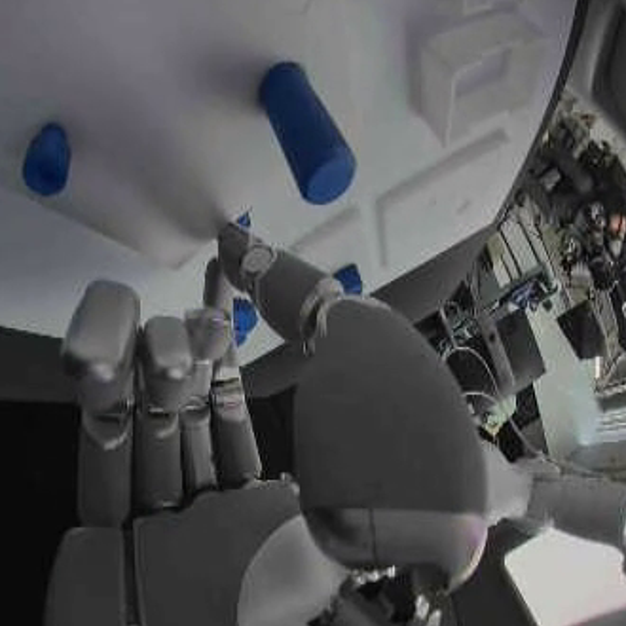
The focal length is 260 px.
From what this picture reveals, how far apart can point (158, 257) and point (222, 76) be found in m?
0.077

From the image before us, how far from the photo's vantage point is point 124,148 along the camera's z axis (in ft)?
0.205

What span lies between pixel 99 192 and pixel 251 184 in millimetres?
62

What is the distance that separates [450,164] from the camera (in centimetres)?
16.0

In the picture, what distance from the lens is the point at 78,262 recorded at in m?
0.095

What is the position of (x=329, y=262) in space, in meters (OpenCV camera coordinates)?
(0.013, -0.031, 0.199)

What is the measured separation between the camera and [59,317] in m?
0.113

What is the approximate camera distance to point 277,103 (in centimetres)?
6.6

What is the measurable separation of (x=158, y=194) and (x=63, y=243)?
5.9 centimetres

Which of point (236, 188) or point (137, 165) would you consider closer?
point (137, 165)

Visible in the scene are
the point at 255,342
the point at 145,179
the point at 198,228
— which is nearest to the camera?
the point at 145,179

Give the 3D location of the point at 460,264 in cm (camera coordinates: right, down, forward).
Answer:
(24.8, -6.6, 39.7)

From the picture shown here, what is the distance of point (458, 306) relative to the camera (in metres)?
1.596

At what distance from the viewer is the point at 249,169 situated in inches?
3.81

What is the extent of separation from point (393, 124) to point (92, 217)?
0.480 ft

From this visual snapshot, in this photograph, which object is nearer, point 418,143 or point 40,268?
point 40,268

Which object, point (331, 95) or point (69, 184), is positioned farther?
point (331, 95)

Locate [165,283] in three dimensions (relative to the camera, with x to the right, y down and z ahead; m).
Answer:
(-0.094, -0.017, 0.146)

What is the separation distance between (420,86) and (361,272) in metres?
0.154

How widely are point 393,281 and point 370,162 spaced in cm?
21.0

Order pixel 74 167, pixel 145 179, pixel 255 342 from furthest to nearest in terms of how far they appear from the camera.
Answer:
pixel 255 342
pixel 145 179
pixel 74 167

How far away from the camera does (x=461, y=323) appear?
1.265 m

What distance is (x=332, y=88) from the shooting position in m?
0.084
